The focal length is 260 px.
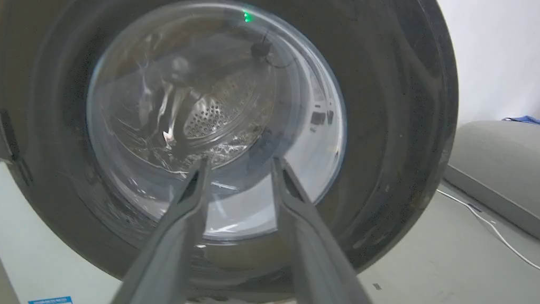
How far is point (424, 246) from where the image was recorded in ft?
3.076

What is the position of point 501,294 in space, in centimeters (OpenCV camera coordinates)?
(70.4, 43.4, 80.6)

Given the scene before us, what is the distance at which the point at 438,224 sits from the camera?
1072mm

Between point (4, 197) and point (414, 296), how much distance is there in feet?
3.076

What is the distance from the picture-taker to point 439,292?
772mm

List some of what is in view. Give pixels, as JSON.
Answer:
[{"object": "grey cushion", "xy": [518, 173]}]

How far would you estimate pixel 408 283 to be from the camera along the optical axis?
2.563 ft

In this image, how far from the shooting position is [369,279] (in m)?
0.766

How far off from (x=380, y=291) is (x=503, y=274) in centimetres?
49.9

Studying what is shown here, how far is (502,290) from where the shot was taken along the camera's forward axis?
0.821 meters

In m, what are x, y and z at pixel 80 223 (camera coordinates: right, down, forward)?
(-0.245, 0.093, 0.311)

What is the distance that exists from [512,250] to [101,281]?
1.342 meters

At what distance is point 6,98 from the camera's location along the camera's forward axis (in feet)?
0.738

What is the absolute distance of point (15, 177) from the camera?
0.258 m

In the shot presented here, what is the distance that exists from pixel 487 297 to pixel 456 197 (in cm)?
58.8
